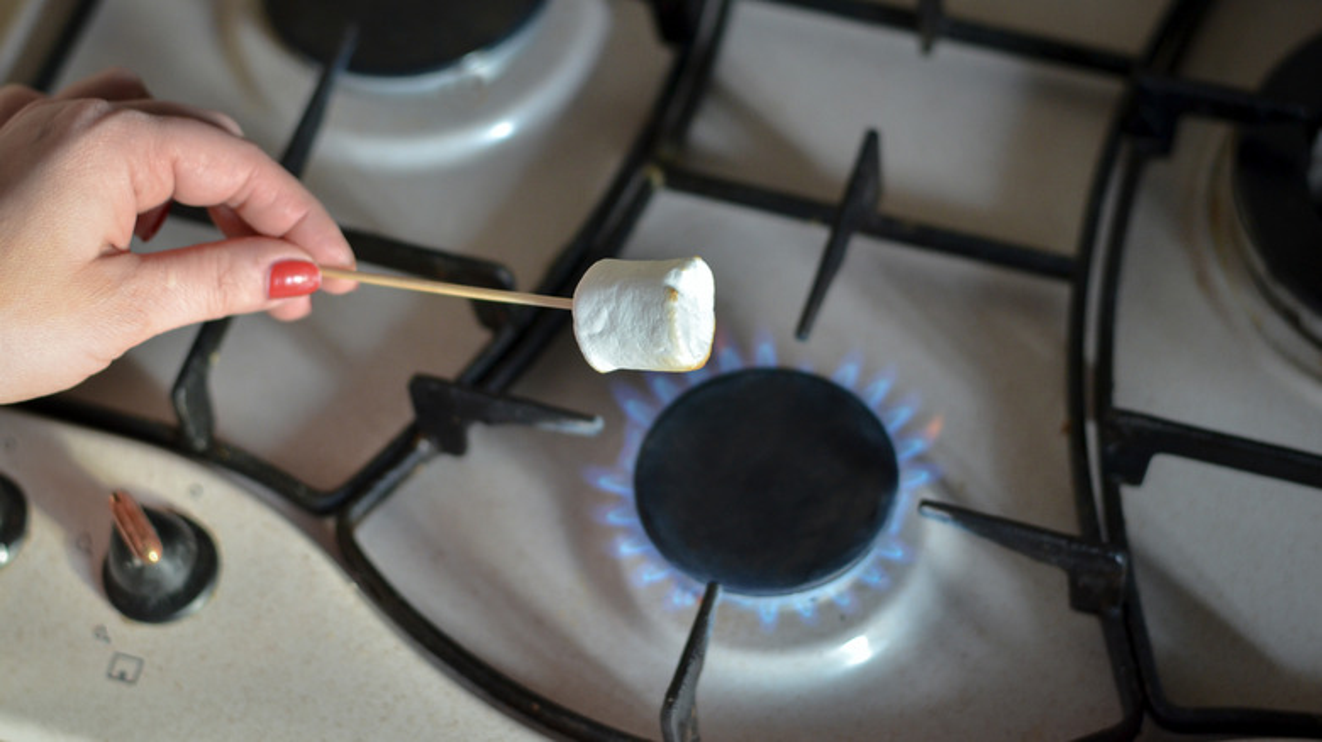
[request] The black burner cap near (766,481) less wide than 0.041 m?
[reply] nope
[request] How far is the marshmallow near (646,314) to the black burner cap near (766,481)?
[reply] 0.084 m
[request] The wooden stick — how wide is it in reality?
[reply] 0.003 m
[request] Quick one: is the marshmallow near (646,314) under 0.05 m wide?
[reply] yep
